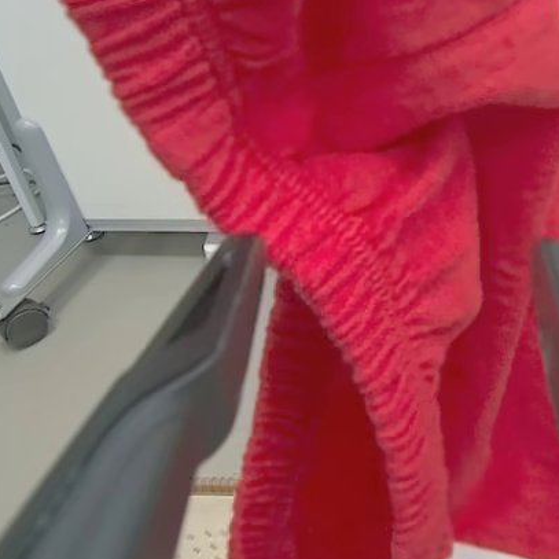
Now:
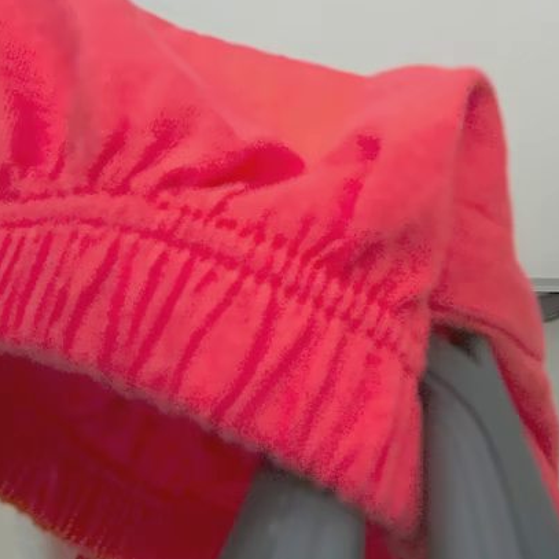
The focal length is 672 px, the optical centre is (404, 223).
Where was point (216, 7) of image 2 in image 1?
out of view
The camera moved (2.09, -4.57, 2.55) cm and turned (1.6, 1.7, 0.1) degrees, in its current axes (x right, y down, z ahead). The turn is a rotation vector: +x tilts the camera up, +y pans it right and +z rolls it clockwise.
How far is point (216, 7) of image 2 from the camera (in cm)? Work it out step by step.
In image 1: out of view, so can't triangulate
Estimated depth: about 69.3 cm
